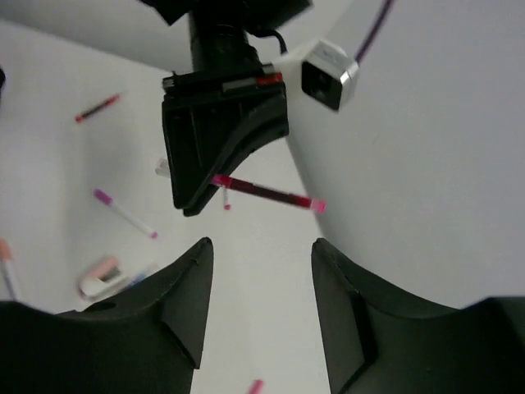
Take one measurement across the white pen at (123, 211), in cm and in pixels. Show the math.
Actual size ~ 12.6 cm
Opposite edges: (94, 190), (157, 236)
Apparent size = sqrt((157 - 94)**2 + (236 - 190)**2) = 78 px
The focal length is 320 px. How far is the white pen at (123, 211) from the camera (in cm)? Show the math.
Depth = focal length * actual size / apparent size = 320 * 12.6 / 78 = 51.7 cm
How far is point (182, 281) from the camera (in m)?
0.095
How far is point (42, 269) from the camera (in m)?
0.429
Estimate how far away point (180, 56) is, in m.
0.866
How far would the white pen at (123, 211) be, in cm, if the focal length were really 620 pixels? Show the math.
Depth = focal length * actual size / apparent size = 620 * 12.6 / 78 = 100.2 cm
